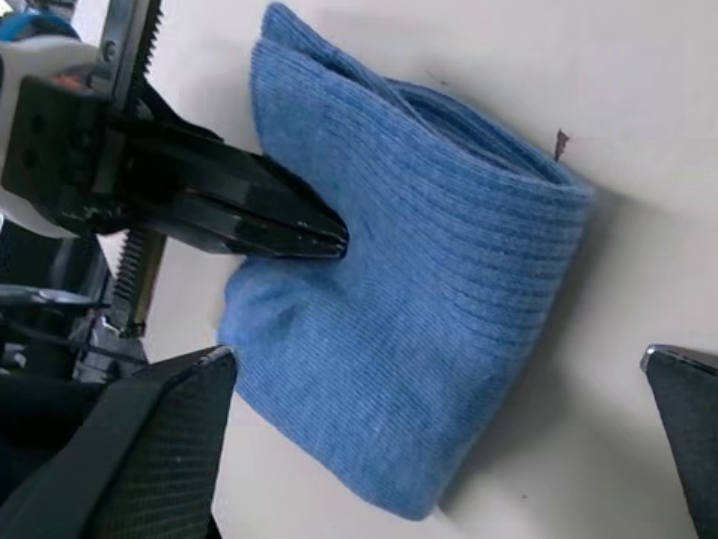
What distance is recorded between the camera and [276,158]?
0.591ft

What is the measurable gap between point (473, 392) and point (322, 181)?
0.08 metres

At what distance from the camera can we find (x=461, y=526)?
13.7 centimetres

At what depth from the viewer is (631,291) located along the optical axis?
0.11 m

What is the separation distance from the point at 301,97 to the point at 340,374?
0.07 meters

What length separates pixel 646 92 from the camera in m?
0.12

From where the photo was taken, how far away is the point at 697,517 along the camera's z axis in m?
0.08

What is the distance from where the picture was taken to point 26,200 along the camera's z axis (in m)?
0.19

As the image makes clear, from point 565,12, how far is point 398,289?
75mm

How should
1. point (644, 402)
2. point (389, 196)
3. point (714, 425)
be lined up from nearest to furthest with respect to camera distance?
1. point (714, 425)
2. point (644, 402)
3. point (389, 196)

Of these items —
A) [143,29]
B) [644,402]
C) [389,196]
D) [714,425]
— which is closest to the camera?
[714,425]

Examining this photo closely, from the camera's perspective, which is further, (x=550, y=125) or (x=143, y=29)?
(x=143, y=29)

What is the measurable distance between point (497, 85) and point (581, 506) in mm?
103

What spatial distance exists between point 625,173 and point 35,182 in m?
0.17

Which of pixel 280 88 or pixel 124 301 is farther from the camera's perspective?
pixel 124 301

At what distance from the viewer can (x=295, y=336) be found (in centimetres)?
16.7

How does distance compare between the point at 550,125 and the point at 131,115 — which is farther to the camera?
the point at 131,115

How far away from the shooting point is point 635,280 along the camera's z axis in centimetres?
11.0

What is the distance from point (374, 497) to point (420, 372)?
3.3 cm

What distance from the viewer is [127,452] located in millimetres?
63

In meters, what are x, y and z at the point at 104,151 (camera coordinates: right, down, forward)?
(-0.079, -0.036, 0.189)

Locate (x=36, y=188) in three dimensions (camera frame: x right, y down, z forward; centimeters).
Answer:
(-10.1, -2.5, 19.1)

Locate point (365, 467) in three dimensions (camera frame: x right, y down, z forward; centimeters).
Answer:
(0.1, 4.7, 13.7)
